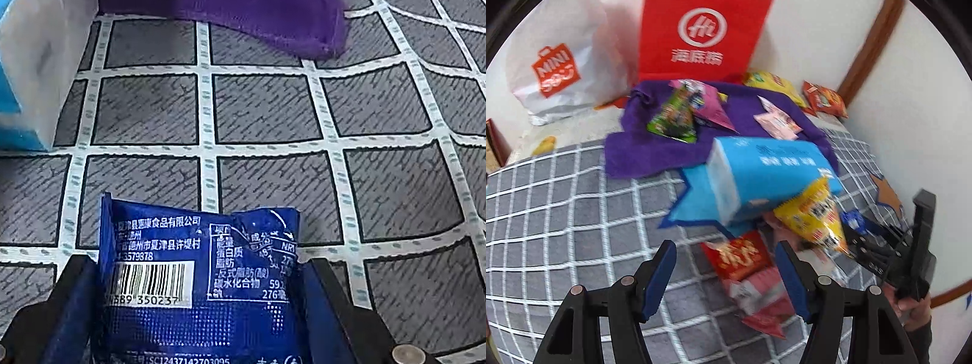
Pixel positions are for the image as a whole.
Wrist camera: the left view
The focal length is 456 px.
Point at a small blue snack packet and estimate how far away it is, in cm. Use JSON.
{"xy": [202, 299], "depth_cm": 10.3}
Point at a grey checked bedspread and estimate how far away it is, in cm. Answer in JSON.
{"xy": [412, 108], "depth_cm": 15.8}
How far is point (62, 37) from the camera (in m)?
0.154
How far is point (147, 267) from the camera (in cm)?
11.0
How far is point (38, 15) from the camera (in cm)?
13.0
